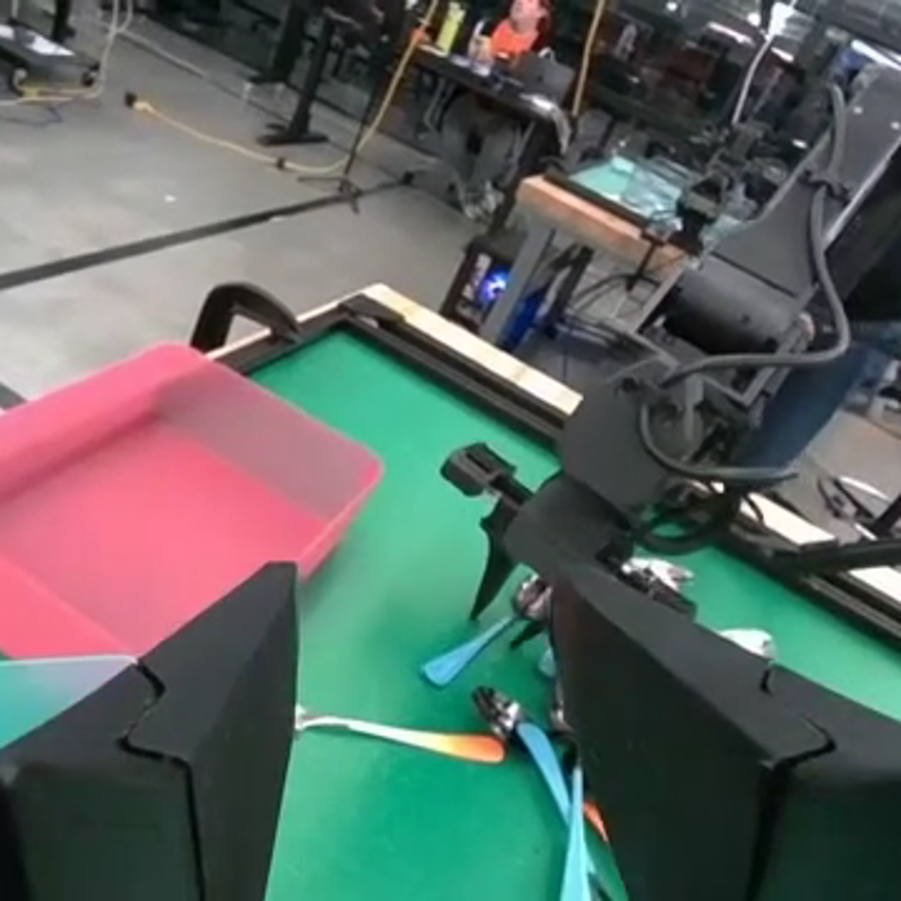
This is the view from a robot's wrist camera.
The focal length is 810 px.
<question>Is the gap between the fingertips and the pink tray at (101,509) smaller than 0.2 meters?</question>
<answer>No.</answer>
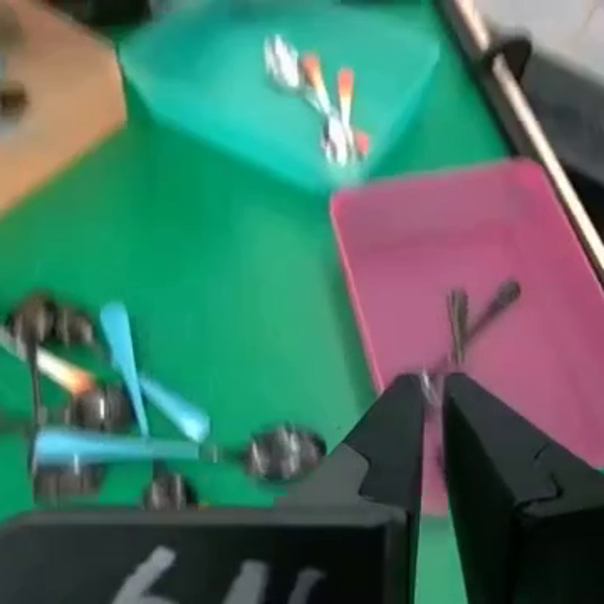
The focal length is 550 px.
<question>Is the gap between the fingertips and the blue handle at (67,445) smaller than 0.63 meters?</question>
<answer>Yes.</answer>
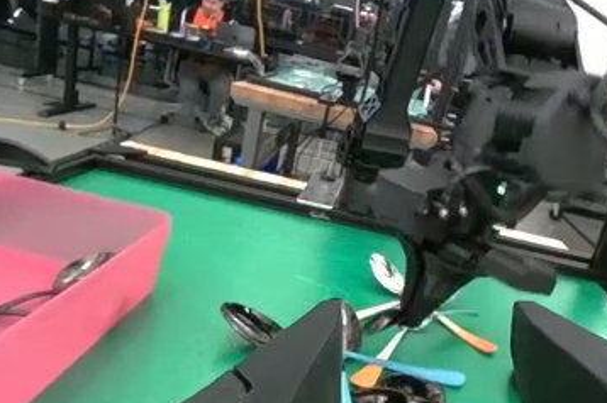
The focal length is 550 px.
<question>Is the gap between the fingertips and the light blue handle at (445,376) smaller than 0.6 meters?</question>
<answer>Yes.</answer>
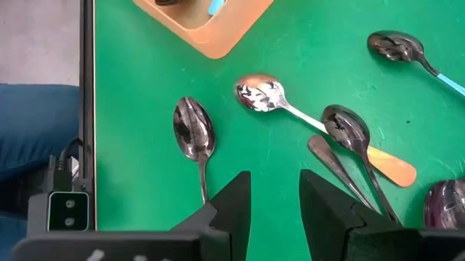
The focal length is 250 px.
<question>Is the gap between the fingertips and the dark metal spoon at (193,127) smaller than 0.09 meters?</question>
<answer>No.</answer>
